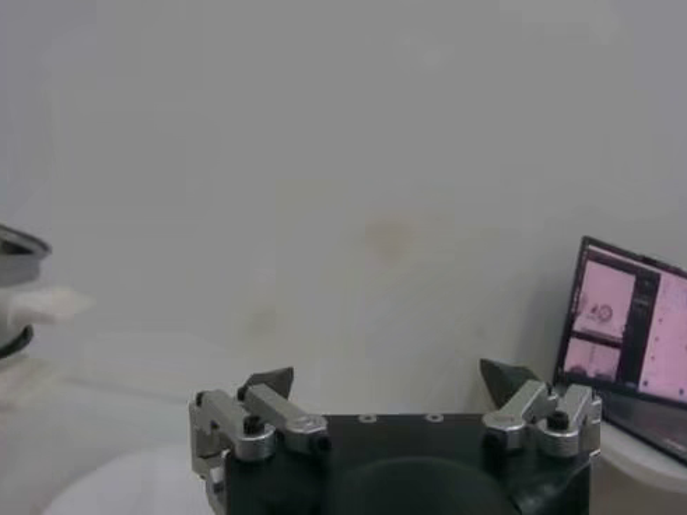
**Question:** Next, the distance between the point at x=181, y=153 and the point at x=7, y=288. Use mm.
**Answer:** 383 mm

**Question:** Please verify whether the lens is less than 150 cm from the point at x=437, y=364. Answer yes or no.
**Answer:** Yes

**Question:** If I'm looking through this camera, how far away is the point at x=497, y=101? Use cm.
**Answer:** 75.1 cm

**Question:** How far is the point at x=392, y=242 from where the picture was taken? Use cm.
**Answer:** 72.9 cm

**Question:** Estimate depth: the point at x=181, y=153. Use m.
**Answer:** 0.661 m

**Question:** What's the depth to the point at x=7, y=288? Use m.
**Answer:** 0.316 m

